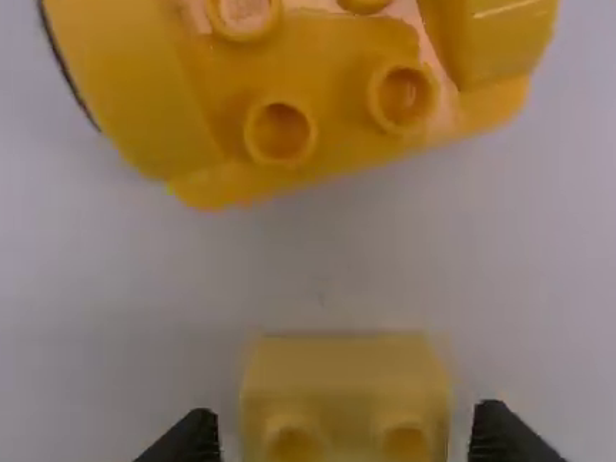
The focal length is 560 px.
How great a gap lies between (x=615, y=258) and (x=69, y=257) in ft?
0.330

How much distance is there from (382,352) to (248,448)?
27 mm

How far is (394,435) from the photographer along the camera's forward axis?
8.3cm

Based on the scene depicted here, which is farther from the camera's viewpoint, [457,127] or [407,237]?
[407,237]

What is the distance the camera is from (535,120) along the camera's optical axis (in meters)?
0.096

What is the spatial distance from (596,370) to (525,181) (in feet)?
0.139

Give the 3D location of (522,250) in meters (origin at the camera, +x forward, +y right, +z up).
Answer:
(0.102, 0.040, -0.004)

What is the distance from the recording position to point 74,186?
9.7 centimetres

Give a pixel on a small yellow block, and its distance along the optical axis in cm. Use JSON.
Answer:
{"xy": [344, 380], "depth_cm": 8.5}

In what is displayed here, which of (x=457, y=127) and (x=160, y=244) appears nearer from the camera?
(x=457, y=127)

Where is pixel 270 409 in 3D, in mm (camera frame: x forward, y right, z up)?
(83, -6, -27)

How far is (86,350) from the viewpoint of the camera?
4.10 inches

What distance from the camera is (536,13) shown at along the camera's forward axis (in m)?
0.065

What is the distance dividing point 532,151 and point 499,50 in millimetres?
35

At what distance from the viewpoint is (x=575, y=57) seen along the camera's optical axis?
0.308 feet

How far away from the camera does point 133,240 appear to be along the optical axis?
99 mm

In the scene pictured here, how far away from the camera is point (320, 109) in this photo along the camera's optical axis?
0.074 m

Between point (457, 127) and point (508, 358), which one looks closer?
point (457, 127)
